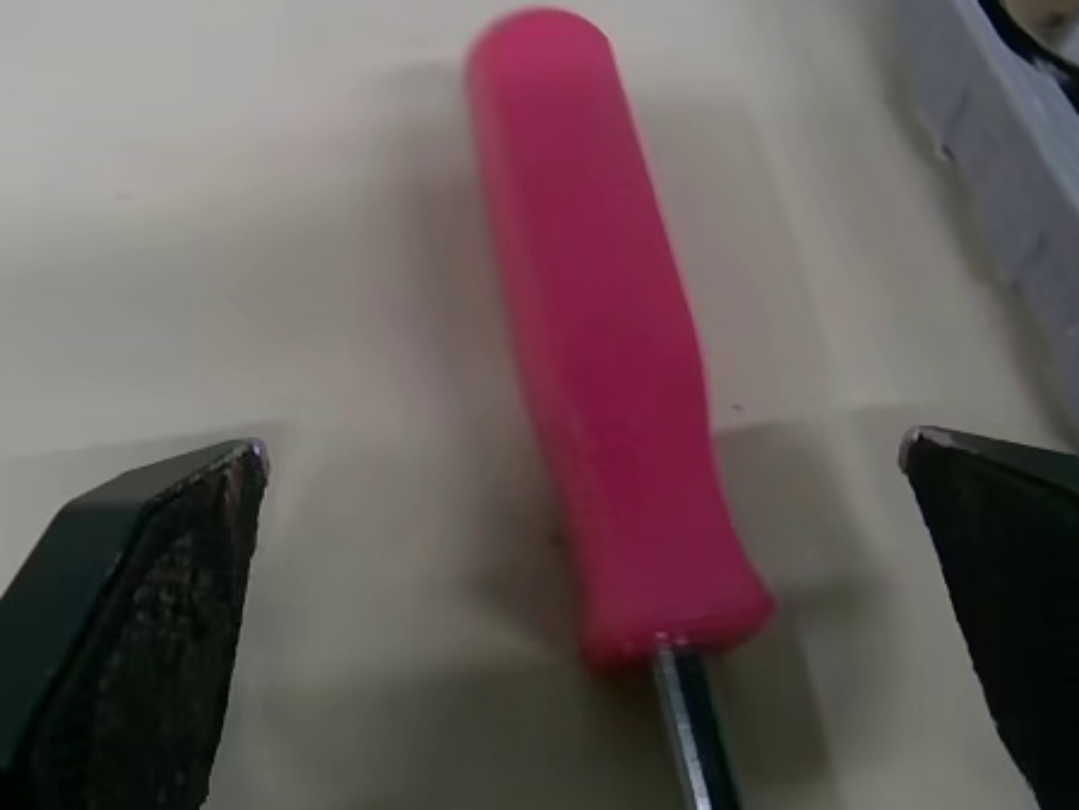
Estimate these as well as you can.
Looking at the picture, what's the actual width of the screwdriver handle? ~2.0 centimeters
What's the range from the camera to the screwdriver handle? ~10.0 centimeters
